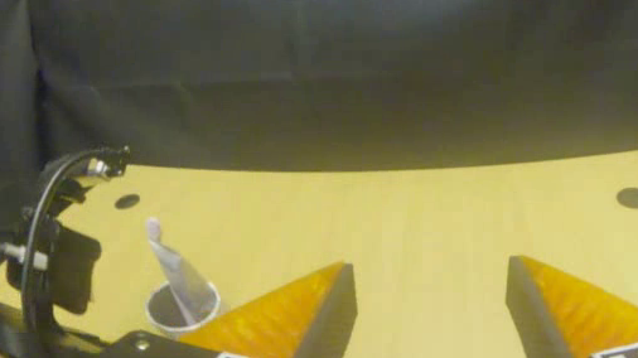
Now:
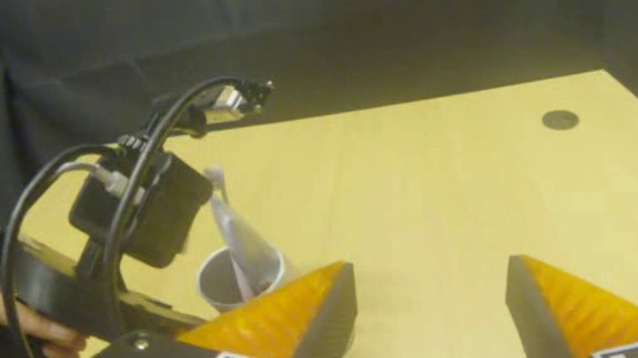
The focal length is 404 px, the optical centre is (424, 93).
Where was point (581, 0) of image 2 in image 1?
out of view
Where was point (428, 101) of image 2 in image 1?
[498, 167]
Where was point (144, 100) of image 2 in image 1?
[184, 129]
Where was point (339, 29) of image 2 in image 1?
[416, 84]
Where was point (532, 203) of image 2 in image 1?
[613, 291]
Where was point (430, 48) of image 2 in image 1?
[509, 114]
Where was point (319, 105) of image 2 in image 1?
[381, 159]
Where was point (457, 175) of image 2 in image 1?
[535, 256]
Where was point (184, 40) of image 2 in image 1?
[242, 72]
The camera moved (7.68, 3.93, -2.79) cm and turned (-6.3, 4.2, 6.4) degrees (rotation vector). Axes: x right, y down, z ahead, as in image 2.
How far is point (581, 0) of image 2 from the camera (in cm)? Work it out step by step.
In image 1: out of view, so can't triangulate
Depth: about 62.1 cm
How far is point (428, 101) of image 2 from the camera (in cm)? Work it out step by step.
In image 1: (498, 167)
Lens distortion: too large to triangulate
Depth: about 69.1 cm
